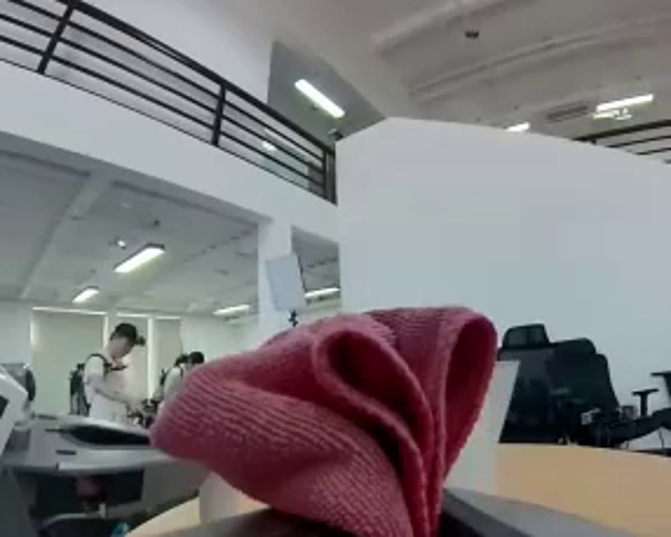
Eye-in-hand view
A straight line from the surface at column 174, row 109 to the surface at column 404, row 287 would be 2.65m long.
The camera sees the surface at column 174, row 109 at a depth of 2.96m.
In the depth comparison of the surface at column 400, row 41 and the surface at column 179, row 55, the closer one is the surface at column 179, row 55.
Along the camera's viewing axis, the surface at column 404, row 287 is 3.46m out.
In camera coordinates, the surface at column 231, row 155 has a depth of 3.14m.
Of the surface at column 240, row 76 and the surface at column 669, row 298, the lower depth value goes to the surface at column 669, row 298.
